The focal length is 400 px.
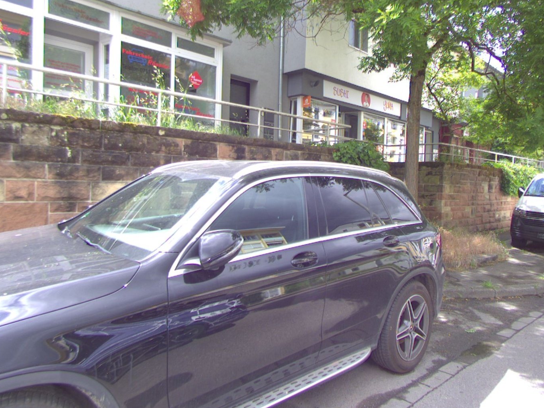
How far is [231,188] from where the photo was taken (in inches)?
94.7

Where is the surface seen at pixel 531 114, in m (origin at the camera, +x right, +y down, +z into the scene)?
(3.50, -1.16, 5.41)

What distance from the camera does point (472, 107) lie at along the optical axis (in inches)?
440

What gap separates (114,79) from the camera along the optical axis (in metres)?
4.26

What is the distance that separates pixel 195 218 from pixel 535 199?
946cm

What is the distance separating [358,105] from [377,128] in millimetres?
6298

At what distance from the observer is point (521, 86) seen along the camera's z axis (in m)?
5.95

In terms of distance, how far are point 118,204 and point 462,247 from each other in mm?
5659

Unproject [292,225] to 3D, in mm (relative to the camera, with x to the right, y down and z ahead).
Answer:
(206, 212, 4073)

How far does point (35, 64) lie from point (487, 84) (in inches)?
374

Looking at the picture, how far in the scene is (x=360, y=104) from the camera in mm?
13739

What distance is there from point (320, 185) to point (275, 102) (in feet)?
30.3

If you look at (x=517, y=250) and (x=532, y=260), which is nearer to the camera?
(x=532, y=260)

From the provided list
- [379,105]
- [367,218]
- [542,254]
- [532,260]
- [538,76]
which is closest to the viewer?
[367,218]

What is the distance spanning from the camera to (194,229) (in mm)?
3701

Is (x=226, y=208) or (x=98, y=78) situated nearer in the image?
(x=226, y=208)

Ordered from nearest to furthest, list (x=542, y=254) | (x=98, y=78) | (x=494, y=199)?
1. (x=98, y=78)
2. (x=542, y=254)
3. (x=494, y=199)

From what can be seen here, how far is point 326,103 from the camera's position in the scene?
1346 centimetres

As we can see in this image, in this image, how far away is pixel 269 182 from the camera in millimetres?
2646

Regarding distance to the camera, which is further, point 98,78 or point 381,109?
point 381,109

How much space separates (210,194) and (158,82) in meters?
2.68

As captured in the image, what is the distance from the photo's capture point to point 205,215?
3705 mm

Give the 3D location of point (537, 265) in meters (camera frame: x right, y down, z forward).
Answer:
(4.61, 1.02, 7.10)
